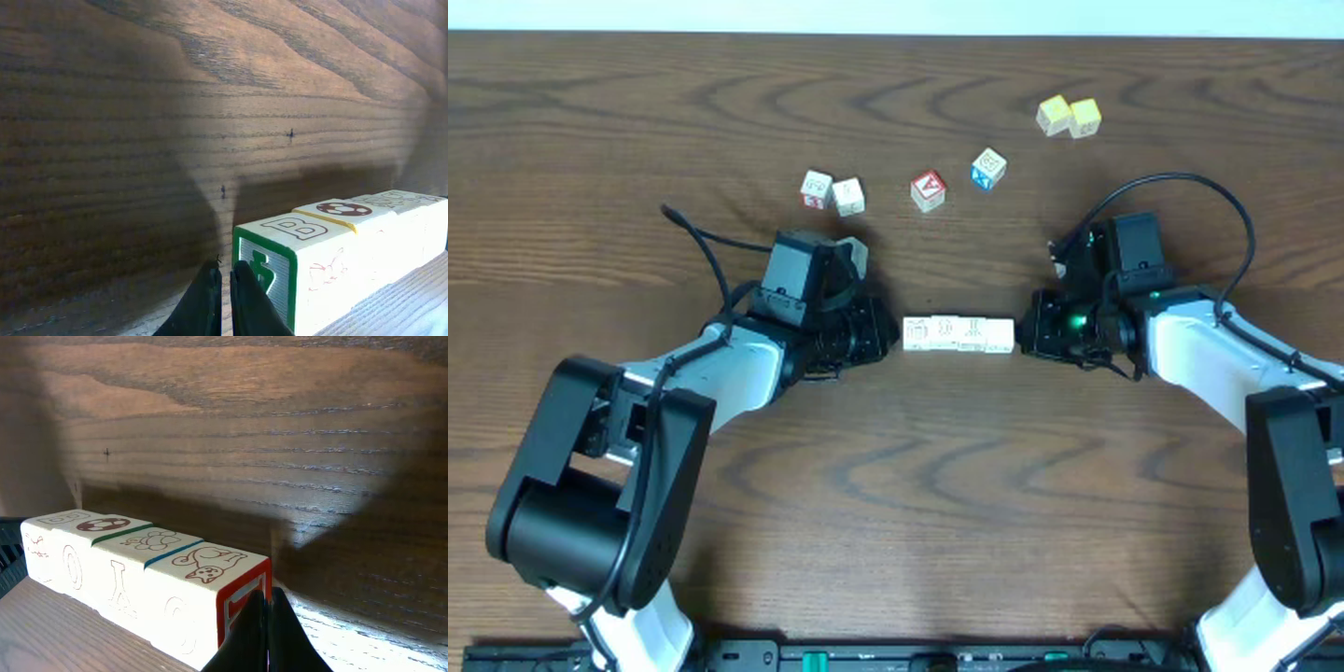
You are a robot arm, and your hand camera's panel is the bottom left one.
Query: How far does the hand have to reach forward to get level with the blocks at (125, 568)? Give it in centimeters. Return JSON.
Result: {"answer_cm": 1.1}
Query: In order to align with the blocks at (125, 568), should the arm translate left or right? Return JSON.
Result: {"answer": "left"}
